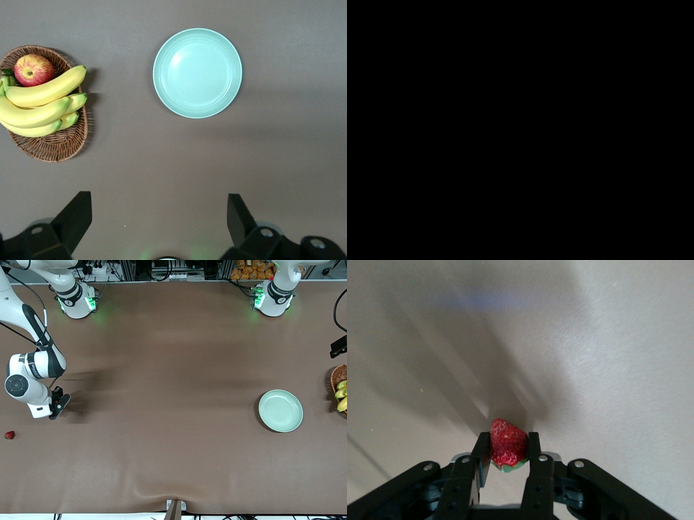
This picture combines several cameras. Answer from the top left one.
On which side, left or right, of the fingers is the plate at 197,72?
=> right
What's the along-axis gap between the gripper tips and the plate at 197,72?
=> 384 mm
